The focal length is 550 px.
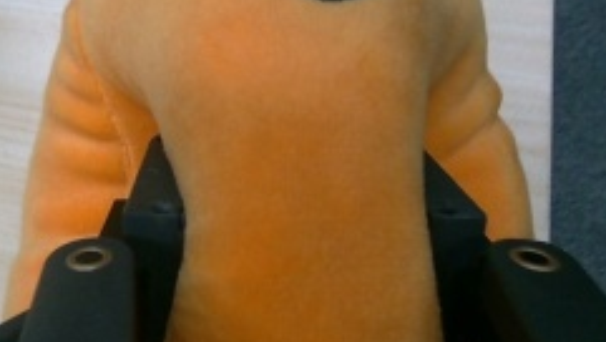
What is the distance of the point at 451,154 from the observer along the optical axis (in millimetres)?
115

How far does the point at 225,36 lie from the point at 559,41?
91.9cm

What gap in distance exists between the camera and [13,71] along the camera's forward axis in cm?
18.1

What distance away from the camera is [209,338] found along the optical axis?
7.4 centimetres

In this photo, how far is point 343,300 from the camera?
74mm

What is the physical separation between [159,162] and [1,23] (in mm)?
144

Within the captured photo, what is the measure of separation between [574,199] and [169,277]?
33.30 inches

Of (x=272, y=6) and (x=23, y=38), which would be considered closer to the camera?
(x=272, y=6)

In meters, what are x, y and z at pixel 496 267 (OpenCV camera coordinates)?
(0.025, 0.012, 0.075)

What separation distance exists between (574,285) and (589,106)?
87.9cm

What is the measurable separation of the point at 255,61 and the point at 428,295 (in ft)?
0.127

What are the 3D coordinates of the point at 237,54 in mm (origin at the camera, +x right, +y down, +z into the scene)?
(-9, -16, 72)

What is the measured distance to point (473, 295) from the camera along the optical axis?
8.2cm

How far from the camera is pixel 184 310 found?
7.5 cm

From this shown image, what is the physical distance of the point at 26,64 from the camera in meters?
0.182

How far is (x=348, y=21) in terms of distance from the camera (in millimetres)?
75

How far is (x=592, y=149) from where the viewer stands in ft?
2.763

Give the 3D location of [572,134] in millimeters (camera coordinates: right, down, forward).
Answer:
(385, -55, 846)

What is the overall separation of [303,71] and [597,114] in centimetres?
89.3

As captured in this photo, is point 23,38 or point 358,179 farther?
point 23,38
